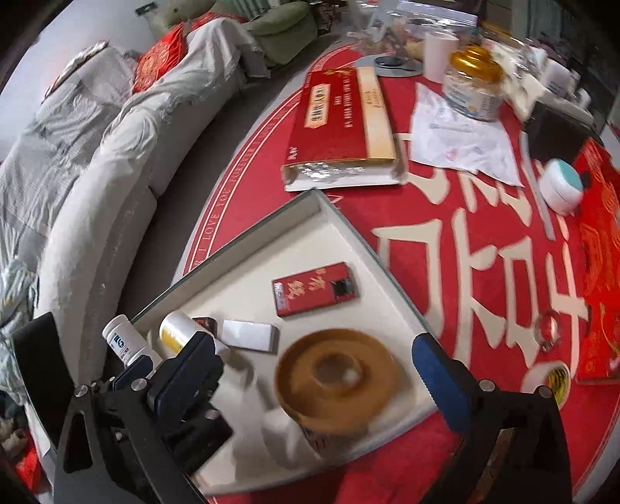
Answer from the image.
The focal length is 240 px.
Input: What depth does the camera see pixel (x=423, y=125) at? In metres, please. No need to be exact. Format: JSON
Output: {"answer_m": 0.25}
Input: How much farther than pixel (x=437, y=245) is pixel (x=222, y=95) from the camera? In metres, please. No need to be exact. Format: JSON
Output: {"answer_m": 0.73}
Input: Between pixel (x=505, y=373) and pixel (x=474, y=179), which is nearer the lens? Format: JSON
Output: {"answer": "pixel (x=505, y=373)"}
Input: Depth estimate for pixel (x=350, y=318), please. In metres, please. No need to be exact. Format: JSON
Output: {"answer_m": 0.19}
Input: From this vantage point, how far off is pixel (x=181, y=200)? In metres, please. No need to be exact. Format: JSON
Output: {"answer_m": 0.94}
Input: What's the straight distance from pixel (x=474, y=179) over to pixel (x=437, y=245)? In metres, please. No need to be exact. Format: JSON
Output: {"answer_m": 0.11}
